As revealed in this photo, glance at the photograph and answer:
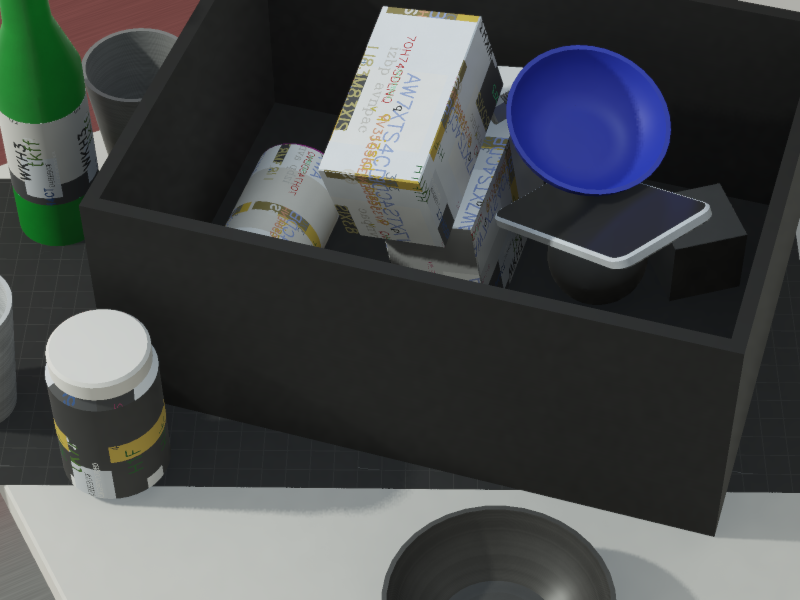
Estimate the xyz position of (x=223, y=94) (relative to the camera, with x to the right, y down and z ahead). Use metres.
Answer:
(-0.120, -0.140, 1.454)

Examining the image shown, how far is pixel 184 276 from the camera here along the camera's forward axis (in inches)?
50.52

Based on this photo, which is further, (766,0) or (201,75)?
(766,0)

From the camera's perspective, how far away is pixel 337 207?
4.382 feet

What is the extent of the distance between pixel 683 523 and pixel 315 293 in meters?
0.268

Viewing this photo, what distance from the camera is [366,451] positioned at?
135.3 cm

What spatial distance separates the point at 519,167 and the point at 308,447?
9.42 inches

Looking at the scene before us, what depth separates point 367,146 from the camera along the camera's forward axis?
1.302 meters

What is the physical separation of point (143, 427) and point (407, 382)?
16.2 cm

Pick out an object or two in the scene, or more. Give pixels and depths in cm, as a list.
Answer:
- phone [605, 222]: 131.0 cm
- bowl [587, 120]: 137.8 cm

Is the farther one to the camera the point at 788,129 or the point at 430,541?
the point at 788,129

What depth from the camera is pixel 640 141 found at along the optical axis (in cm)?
136.8

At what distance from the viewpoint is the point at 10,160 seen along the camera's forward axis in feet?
4.714

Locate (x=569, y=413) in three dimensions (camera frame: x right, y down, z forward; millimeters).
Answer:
(100, 67, 1264)

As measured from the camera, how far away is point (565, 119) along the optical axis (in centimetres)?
137.6

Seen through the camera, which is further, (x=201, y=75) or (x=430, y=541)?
(x=201, y=75)

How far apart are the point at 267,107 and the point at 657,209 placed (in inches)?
14.67

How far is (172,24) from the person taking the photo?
9.056 feet
